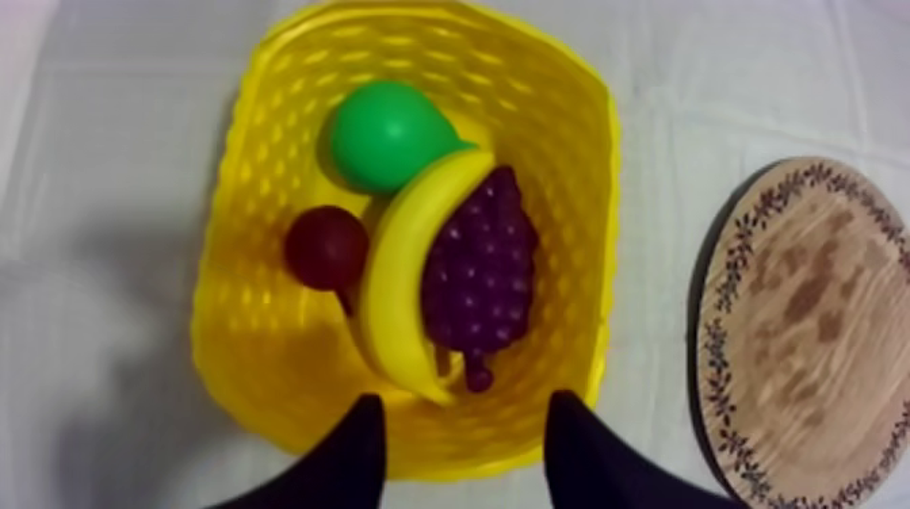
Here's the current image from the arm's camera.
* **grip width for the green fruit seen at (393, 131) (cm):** 6.8
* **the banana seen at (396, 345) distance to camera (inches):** 11.2
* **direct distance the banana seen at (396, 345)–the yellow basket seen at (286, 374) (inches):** 2.5
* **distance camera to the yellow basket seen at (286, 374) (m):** 0.265
